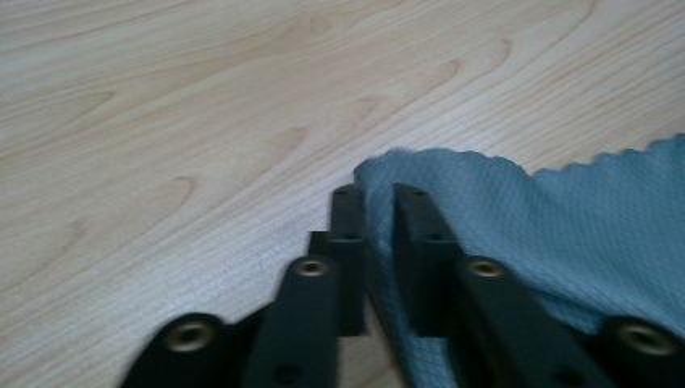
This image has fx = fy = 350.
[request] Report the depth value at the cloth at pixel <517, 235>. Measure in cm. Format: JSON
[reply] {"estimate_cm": 10.8}
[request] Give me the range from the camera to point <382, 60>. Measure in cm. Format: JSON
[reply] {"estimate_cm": 17.3}
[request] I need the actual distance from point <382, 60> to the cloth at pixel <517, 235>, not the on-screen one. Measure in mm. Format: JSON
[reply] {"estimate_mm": 107}
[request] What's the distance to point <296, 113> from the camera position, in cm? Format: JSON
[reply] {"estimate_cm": 15.6}
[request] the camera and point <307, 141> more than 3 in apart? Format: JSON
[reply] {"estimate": true}
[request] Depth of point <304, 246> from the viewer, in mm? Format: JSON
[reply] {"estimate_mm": 127}
